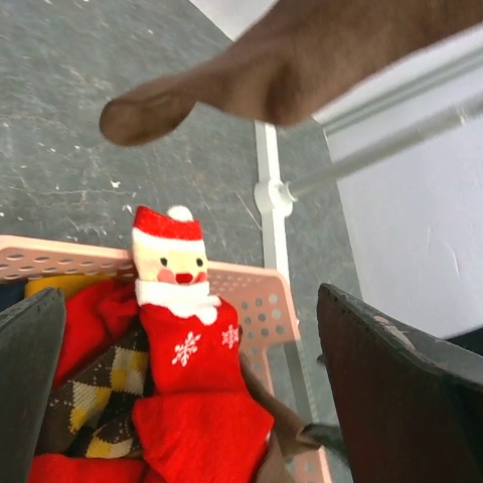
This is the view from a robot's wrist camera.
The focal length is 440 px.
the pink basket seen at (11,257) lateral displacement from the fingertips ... left by 9 centimeters
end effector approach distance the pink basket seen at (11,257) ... 5 centimeters
